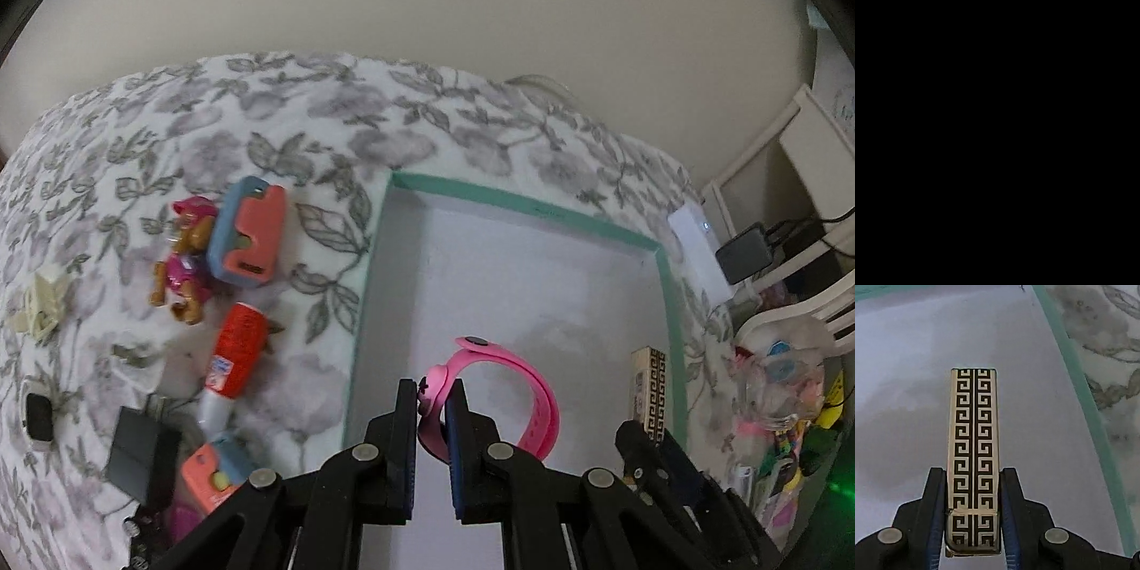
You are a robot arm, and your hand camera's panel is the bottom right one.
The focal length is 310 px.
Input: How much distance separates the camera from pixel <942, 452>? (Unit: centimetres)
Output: Estimated at 17.4 centimetres.
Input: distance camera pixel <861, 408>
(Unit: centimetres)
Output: Its depth is about 18.3 centimetres.
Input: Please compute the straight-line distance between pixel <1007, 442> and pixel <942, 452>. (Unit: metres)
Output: About 0.037 metres.
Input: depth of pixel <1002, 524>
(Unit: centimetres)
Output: Around 10.2 centimetres.
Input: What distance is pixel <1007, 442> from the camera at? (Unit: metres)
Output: About 0.177 metres from the camera.
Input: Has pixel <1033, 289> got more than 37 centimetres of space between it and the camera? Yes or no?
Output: no
